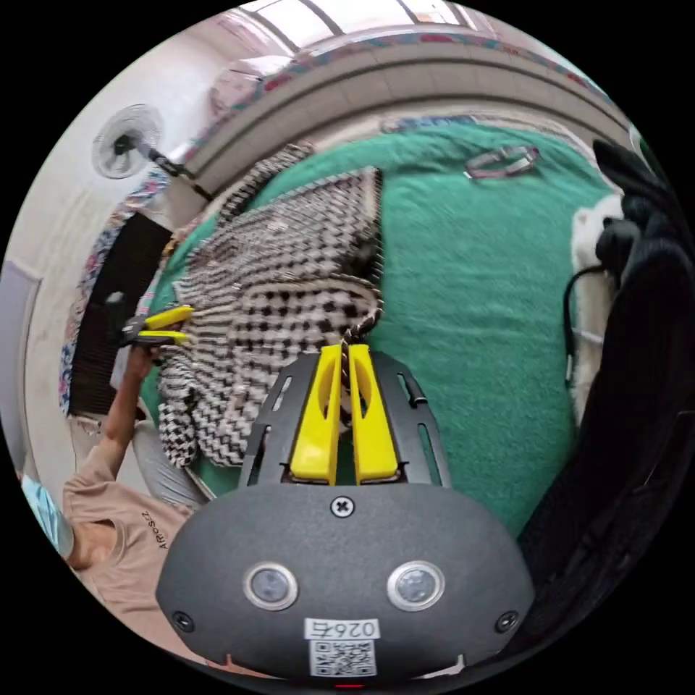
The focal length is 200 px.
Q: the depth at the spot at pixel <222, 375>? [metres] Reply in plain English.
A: The spot at pixel <222, 375> has a depth from the camera of 0.276 metres.
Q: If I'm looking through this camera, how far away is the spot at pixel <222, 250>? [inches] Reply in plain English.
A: Seen from the camera, the spot at pixel <222, 250> lies at a depth of 14.9 inches.
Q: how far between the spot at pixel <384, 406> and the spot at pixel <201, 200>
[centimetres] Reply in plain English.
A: Measured in 3D, the distance from the spot at pixel <384, 406> to the spot at pixel <201, 200> is 201.9 centimetres.
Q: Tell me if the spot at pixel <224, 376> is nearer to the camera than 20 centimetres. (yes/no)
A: no
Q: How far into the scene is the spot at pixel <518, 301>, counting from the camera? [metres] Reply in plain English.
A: The distance from the camera to the spot at pixel <518, 301> is 0.156 metres.
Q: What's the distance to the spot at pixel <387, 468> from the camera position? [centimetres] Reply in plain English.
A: The depth of the spot at pixel <387, 468> is 6.1 centimetres.
